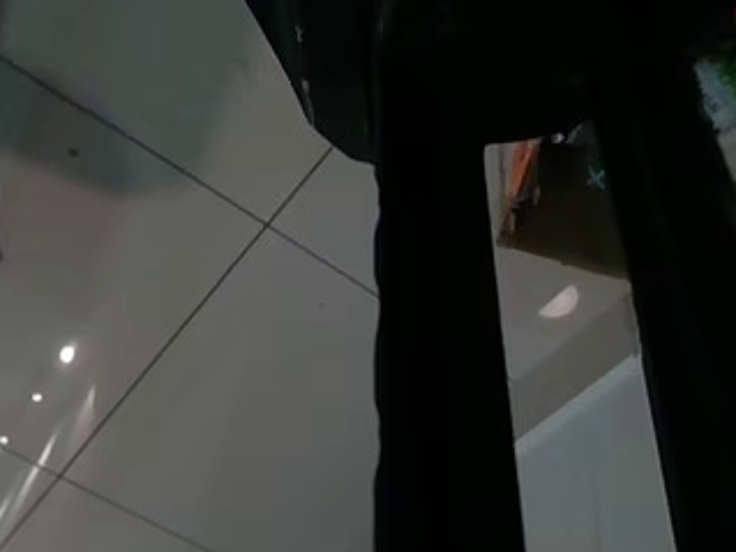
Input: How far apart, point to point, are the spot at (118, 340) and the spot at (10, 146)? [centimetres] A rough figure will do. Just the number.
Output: 26
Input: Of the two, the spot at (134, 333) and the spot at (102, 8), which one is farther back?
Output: spot at (134, 333)
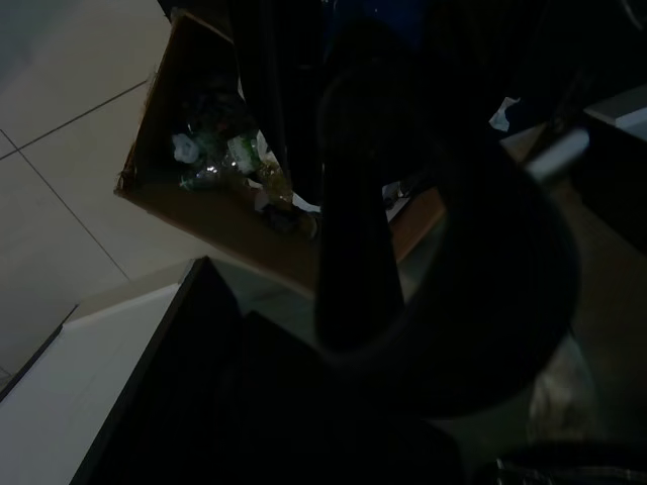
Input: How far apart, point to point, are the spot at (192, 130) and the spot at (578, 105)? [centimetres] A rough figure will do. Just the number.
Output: 65
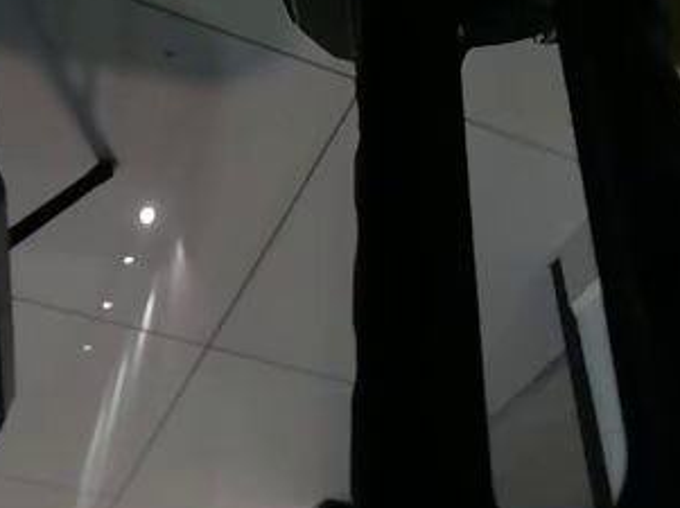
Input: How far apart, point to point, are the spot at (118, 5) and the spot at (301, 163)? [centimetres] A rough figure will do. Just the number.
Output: 27
